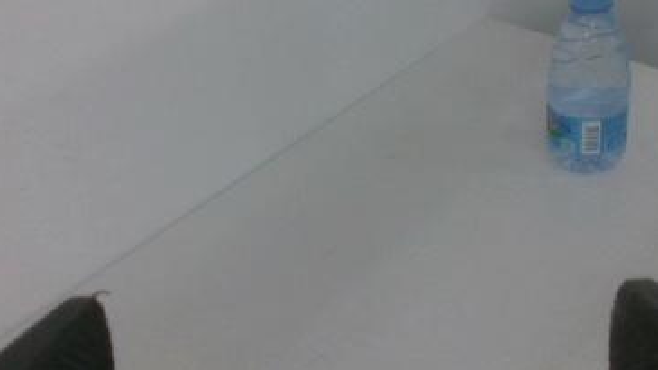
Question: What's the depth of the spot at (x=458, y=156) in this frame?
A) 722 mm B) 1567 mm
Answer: A

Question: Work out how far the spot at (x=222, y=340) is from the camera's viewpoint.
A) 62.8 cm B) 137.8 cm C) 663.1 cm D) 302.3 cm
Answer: A

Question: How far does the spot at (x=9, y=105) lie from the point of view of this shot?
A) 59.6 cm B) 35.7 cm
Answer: A

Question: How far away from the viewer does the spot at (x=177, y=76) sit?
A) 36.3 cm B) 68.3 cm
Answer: B

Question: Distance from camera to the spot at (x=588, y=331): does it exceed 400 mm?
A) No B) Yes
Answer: B

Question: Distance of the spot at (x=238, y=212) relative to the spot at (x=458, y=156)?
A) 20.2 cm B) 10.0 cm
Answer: A

